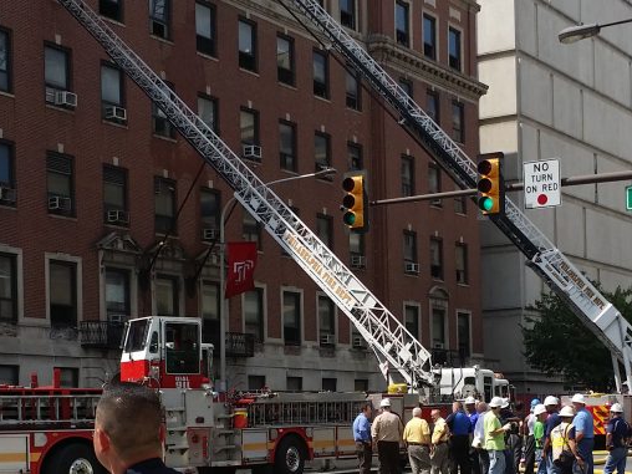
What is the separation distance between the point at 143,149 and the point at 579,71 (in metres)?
39.1

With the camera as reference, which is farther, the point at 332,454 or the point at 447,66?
the point at 447,66

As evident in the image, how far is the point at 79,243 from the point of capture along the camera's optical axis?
39878 millimetres

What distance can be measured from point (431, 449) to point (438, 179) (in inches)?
1414

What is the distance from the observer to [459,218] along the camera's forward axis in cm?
6024

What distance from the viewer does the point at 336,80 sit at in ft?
172

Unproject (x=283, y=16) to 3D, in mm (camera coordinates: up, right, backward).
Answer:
(8277, -1239, -49341)

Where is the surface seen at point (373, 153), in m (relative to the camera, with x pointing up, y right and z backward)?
(3.48, 2.41, -54.72)

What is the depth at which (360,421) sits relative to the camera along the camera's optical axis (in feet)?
91.1

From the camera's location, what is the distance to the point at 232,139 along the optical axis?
4628 cm

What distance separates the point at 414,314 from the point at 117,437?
51429 mm

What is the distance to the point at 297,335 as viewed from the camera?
160 feet

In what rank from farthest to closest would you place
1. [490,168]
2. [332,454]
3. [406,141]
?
[406,141] > [332,454] > [490,168]

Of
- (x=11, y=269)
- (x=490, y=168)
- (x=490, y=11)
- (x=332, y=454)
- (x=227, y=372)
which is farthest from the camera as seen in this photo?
(x=490, y=11)

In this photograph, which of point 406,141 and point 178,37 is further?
point 406,141

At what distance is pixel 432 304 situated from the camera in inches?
2250

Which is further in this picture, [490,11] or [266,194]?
[490,11]

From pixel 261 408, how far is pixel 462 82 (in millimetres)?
33107

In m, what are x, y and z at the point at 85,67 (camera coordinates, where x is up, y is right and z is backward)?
(5.23, -7.13, -40.69)

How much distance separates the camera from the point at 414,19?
57.7m

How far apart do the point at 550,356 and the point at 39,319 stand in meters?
27.2

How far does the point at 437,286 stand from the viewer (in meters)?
57.5

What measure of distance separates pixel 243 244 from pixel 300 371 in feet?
32.9
